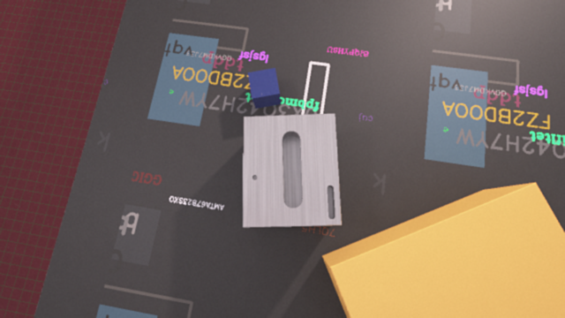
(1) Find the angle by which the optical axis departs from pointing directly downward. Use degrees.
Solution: 11
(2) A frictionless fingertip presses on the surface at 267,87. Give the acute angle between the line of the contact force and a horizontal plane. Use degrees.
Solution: 90
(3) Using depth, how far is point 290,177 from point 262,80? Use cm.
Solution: 11.4
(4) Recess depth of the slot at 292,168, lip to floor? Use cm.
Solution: 1.6
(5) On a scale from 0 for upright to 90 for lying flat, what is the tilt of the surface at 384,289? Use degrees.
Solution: 90
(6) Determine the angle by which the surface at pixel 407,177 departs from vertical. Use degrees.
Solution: 90
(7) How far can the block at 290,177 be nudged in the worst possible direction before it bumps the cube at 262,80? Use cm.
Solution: 3.2
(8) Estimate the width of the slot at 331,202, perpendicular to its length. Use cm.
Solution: 0.6
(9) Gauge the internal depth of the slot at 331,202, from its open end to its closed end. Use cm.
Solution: 1.2
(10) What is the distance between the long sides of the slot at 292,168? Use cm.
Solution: 1.7
